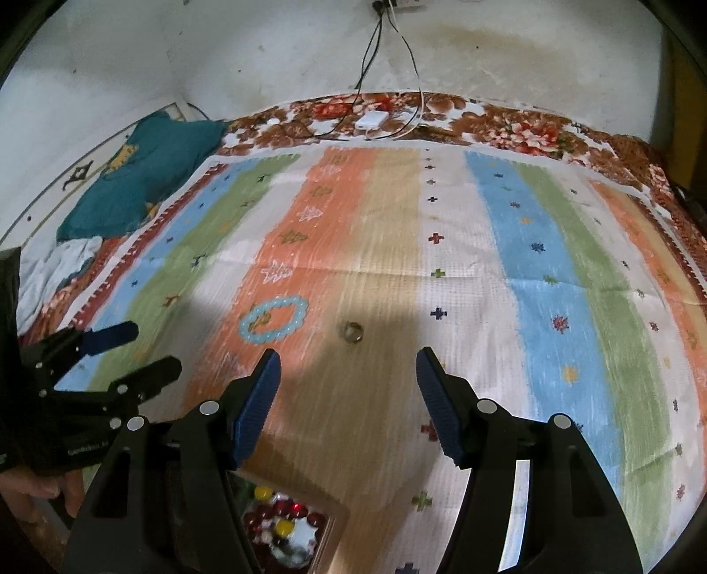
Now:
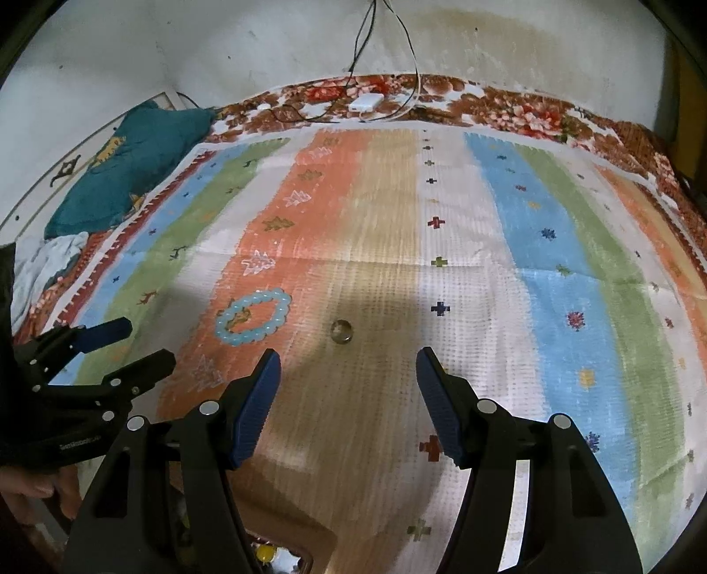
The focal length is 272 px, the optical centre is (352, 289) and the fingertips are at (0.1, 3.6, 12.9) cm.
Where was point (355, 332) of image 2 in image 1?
[364, 333]
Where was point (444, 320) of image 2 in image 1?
[442, 323]
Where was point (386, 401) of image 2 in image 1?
[392, 391]
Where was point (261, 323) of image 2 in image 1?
[281, 325]
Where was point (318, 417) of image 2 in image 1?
[333, 404]
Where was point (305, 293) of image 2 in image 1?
[321, 300]
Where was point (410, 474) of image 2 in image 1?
[413, 452]
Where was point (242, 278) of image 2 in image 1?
[262, 286]
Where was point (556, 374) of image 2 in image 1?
[541, 370]
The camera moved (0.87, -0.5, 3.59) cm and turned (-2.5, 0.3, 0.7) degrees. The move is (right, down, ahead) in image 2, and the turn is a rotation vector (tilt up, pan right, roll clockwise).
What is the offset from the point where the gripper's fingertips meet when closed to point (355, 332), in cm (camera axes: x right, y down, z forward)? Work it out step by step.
Match in image 1: (364, 333)
Lens distortion: small
Without the rotation = (364, 333) rotated by (2.5, -0.3, -0.7) degrees = (363, 321)
Disparity in y = 321 − 332 = -11 px
Pixels from centre = 321 − 289 = 32 px
Depth = (focal length × move down − pixels from centre × move ahead) / disparity = (272 × (-0.5) − 32 × 3.59) / (-11) = (-136 − 114.88) / (-11) = -250.88 / (-11) = 22.8 cm
Right of the camera = (x − centre x) × depth / focal length = (355 − 352) × 22.8 / 272 = 0.3 cm
Down from the camera = (y − centre y) × depth / focal length = (332 − 289) × 22.8 / 272 = 3.6 cm
From the fingertips = (right, down, depth) − fingertips = (0.3, 3.6, 22.8) − (0.1, 3.6, 12.9) = (0.2, 0.0, 9.9) cm
Between the fingers? no
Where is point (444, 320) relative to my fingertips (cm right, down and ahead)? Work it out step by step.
Match in image 1: (442, 323)
Lens distortion: small
Without the rotation = (442, 323) rotated by (2.5, -0.3, -0.7) degrees = (440, 310)
Disparity in y = 310 − 320 = -10 px
Pixels from centre = 310 − 289 = 21 px
Depth = (focal length × move down − pixels from centre × move ahead) / disparity = (272 × (-0.5) − 21 × 3.59) / (-10) = (-136 − 75.39) / (-10) = -211.39 / (-10) = 21.1 cm
Right of the camera ≈ 7.4 cm
Down from the camera ≈ 2.5 cm
From the fingertips = (right, down, depth) − fingertips = (7.4, 2.5, 21.1) − (0.1, 3.6, 12.9) = (7.3, -1.1, 8.2) cm
Between the fingers? no
